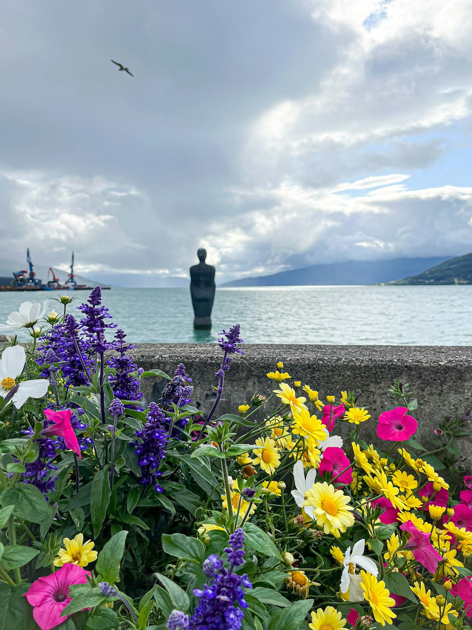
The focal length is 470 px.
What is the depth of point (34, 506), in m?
0.341
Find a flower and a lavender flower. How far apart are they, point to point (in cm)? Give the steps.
Flower: pixel (351, 570), depth: about 42.3 cm
Lavender flower: pixel (152, 446), depth: about 42.9 cm
Offset across the image: about 21.2 cm
Depth offset = 42.9 - 42.3 = 0.6 cm
Distance = sqrt(offset across the image^2 + depth offset^2) = sqrt(21.2^2 + 0.6^2) = 21.2 cm
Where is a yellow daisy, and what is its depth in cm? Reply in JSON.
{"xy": [377, 598], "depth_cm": 39.3}
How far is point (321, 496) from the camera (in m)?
0.425
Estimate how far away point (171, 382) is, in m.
0.499
